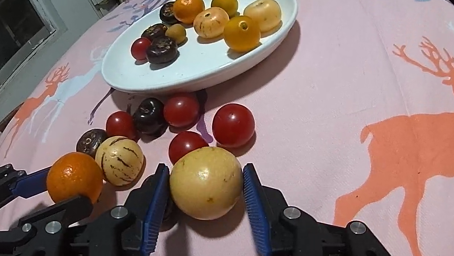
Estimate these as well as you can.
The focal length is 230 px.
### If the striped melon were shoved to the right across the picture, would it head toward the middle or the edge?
The middle.

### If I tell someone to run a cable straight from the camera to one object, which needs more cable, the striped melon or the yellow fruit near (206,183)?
The striped melon.

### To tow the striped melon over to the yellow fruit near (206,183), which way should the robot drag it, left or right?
Right.

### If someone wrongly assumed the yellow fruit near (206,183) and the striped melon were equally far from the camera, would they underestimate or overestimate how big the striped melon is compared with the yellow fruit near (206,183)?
Underestimate.

